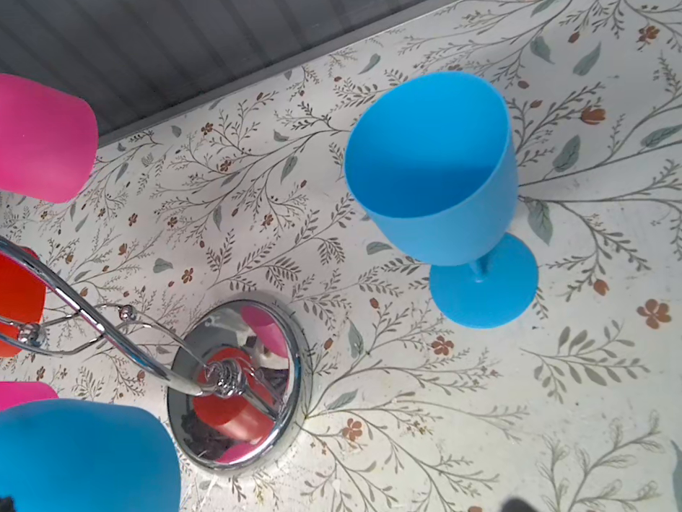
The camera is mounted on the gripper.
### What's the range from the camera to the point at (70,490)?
Along the camera's viewing axis, the point at (70,490) is 18.2 cm out.

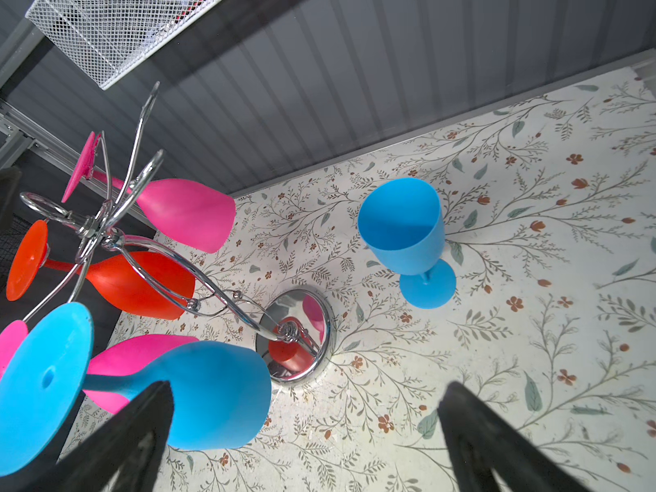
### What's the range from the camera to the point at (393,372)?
Along the camera's viewing axis, the point at (393,372) is 37.4 cm out.

